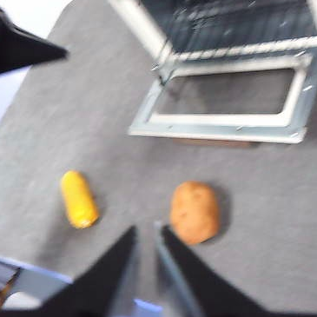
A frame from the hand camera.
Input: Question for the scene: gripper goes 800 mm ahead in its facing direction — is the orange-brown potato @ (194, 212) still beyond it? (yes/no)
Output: no
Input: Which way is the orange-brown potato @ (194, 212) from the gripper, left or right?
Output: Going by the photo, right.
